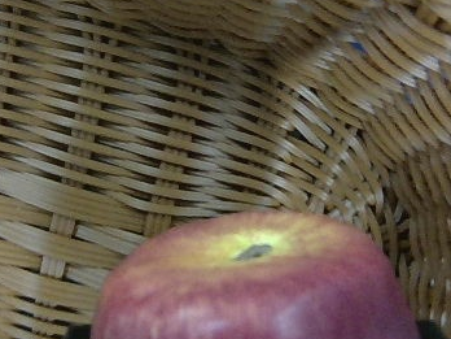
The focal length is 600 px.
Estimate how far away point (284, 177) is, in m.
0.212
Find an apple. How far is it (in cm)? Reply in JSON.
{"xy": [246, 325], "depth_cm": 11.5}
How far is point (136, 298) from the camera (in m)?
0.126
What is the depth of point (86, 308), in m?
0.219
